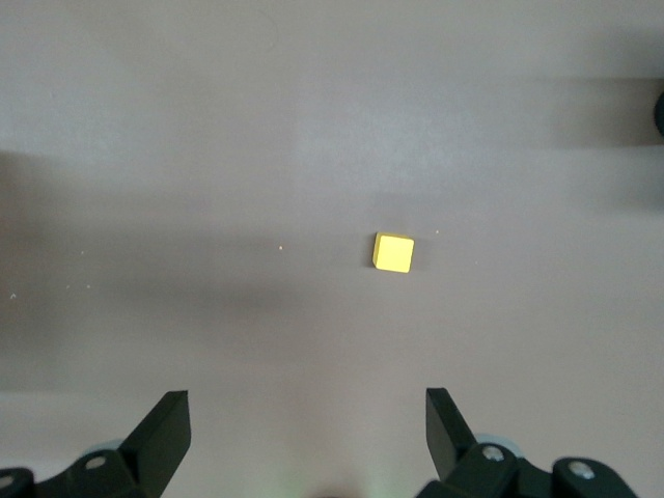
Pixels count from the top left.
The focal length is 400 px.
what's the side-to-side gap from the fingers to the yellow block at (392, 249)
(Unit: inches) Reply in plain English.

Something like 3.9 in right.

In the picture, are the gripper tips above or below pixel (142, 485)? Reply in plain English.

In the picture, the gripper tips are above pixel (142, 485).

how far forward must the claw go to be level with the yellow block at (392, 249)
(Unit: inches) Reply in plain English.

17.0 in more.

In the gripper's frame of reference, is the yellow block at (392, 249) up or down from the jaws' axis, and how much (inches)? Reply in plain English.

0.5 in up in the tool frame.

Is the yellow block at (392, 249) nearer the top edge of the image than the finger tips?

Yes.

